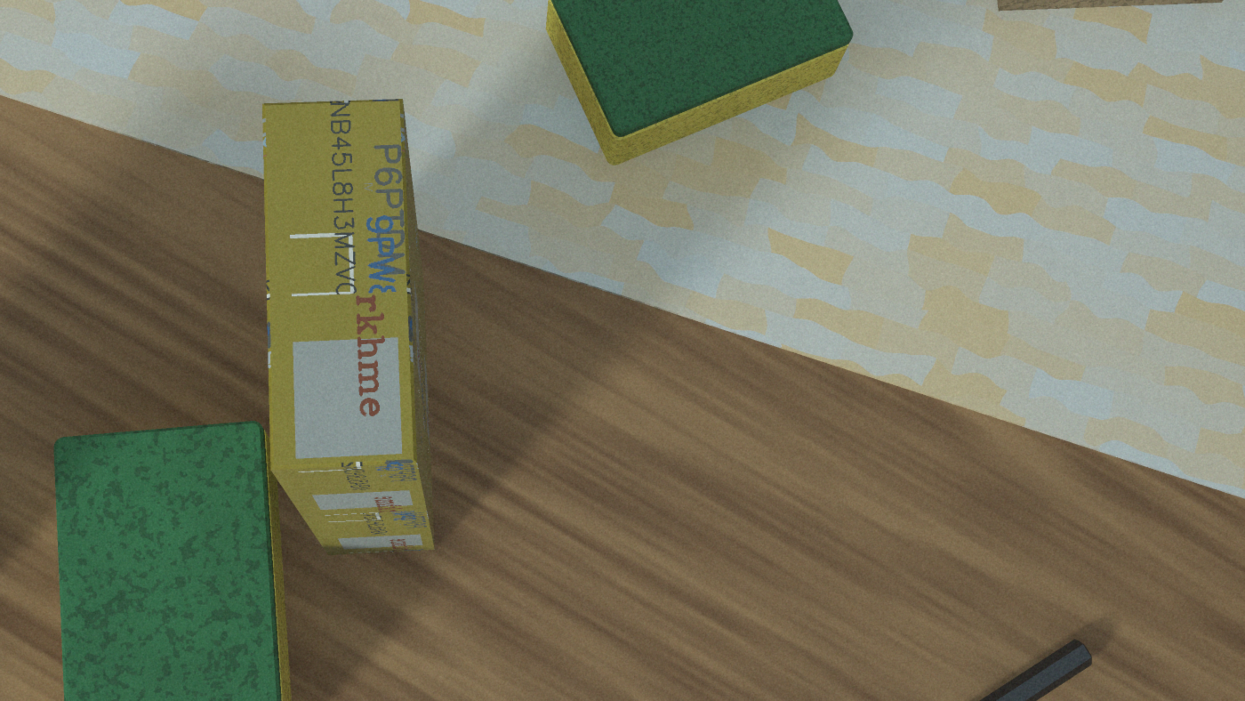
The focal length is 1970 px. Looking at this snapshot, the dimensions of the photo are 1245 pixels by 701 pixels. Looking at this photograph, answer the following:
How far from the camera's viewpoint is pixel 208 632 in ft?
1.941

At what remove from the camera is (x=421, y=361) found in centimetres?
56.0

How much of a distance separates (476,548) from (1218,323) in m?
0.264

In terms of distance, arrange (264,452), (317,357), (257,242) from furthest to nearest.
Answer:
(257,242) → (264,452) → (317,357)

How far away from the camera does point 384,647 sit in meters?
0.633

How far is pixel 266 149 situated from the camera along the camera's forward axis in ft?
1.570

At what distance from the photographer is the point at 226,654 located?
0.591 m

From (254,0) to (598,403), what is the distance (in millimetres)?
182

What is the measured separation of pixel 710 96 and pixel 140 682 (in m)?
0.255

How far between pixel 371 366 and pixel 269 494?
0.156m

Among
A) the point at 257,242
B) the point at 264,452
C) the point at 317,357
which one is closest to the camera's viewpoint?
the point at 317,357

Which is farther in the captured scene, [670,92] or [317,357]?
[670,92]

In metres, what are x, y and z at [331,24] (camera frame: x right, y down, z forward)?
(-0.100, -0.111, 0.674)

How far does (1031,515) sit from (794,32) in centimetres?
17.8

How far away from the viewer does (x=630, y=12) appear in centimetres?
64.3

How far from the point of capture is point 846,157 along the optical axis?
67.7cm

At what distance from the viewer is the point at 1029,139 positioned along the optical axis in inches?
26.90

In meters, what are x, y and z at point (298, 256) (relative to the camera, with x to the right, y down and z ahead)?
(-0.078, -0.023, 0.473)

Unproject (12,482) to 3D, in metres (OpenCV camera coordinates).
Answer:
(-0.197, 0.043, 0.636)

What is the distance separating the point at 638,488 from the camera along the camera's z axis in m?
0.650

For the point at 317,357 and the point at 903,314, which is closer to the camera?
the point at 317,357

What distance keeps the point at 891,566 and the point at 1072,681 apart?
0.070 meters

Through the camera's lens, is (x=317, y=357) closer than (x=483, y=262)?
Yes
